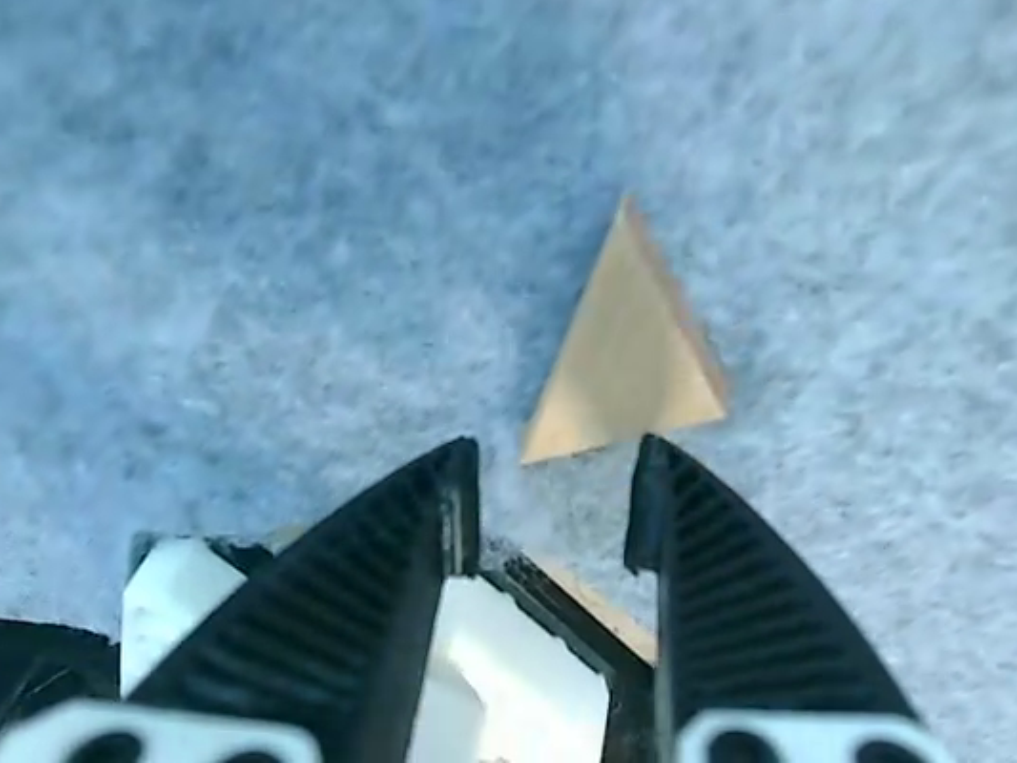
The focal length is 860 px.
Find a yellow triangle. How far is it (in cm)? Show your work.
Location: (634, 372)
Endpoints: (570, 328), (724, 392)
Apparent size = sqrt((724 - 570)**2 + (392 - 328)**2) = 167 px
Physical size ~ 2.4 cm
Distance = focal length * physical size / apparent size = 860 * 2.4 / 167 = 12.4 cm
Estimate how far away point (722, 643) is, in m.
0.086
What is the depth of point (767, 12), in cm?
9.3
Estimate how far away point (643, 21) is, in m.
0.097
